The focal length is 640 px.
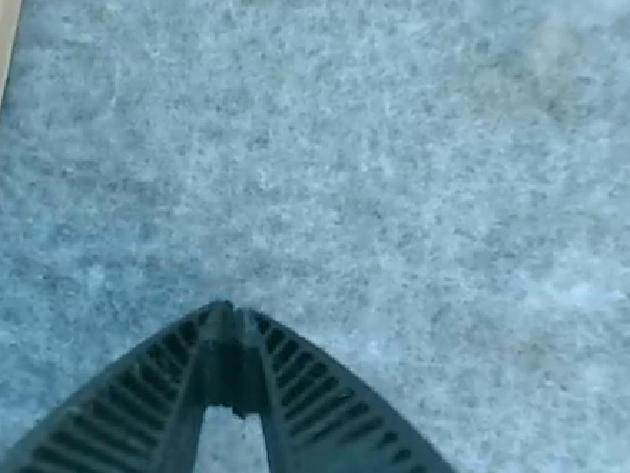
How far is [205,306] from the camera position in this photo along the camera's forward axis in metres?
0.14

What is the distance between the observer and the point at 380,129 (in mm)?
147

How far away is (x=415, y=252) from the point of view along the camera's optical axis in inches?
5.67

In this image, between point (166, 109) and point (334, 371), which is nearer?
point (334, 371)

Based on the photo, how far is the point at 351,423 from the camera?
0.314ft

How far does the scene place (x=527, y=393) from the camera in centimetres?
14.1

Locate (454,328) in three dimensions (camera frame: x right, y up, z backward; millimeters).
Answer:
(30, -20, -142)

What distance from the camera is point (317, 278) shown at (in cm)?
14.2

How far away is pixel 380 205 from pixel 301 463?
0.229 ft

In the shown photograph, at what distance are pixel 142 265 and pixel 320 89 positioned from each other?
0.186 feet

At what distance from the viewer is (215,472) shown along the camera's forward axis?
0.14 meters

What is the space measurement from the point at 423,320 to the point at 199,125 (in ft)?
0.22

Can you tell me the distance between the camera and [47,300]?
13.8 centimetres

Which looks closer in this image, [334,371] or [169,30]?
[334,371]

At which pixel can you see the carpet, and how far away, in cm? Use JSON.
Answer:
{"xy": [403, 70], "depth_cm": 15.0}

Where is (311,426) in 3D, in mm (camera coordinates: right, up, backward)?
(-1, -27, -95)
